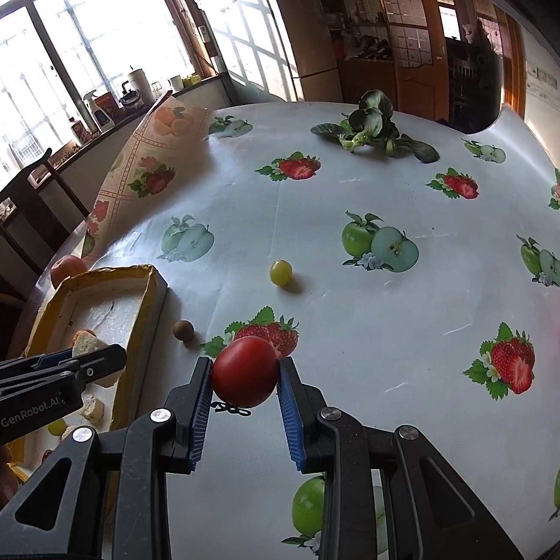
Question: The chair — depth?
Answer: Roughly 821mm from the viewpoint.

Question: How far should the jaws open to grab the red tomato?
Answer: Best guess: 27mm.

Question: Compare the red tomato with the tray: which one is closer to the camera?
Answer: The nearer one is the red tomato.

